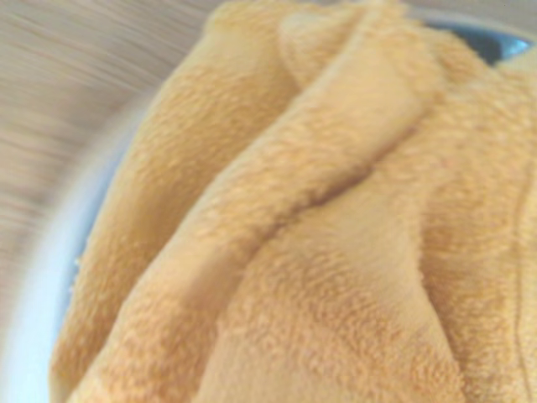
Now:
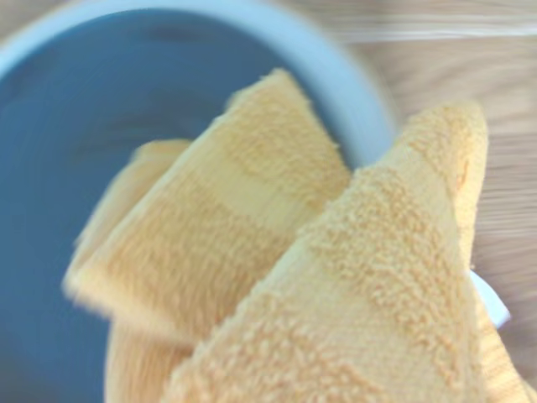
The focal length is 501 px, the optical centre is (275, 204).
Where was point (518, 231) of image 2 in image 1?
out of view
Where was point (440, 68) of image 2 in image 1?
out of view
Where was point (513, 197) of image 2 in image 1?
out of view
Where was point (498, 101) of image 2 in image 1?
out of view
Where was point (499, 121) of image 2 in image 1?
out of view
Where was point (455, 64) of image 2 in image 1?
out of view
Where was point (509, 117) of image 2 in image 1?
out of view
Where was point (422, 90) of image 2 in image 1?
out of view
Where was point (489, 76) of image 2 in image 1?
out of view
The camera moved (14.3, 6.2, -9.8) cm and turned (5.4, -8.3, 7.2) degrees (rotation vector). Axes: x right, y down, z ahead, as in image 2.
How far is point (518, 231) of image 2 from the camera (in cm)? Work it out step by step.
Match in image 1: out of view, so can't triangulate
Estimated depth ≈ 27.8 cm
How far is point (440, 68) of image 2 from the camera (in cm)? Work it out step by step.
Match in image 1: out of view, so can't triangulate
Estimated depth ≈ 26.2 cm
